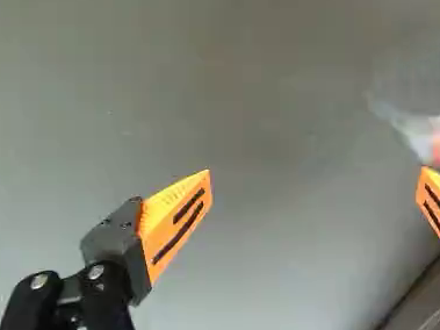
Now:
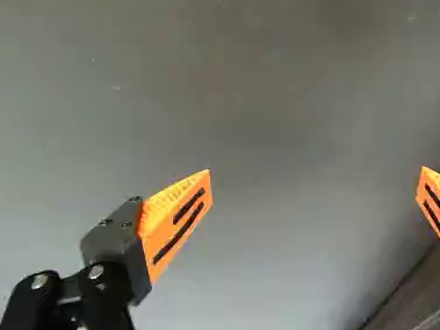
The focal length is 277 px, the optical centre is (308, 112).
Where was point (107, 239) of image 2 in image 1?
on the gripper
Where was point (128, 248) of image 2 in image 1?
on the gripper
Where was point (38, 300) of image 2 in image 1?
on the gripper
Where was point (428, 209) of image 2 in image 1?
on the gripper
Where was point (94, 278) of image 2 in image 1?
on the gripper
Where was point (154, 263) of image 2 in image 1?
on the gripper
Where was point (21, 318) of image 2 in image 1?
on the gripper
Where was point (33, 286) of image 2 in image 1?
on the gripper
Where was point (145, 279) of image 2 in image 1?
on the gripper
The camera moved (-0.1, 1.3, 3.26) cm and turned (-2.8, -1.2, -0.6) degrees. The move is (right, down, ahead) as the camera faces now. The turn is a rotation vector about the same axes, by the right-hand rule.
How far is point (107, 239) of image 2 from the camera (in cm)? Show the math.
Match in image 1: it moves with the camera, so can't triangulate
Depth by eye ≈ 10.6 cm
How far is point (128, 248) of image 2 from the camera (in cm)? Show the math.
Match in image 1: it moves with the camera, so can't triangulate
Depth by eye ≈ 10.9 cm
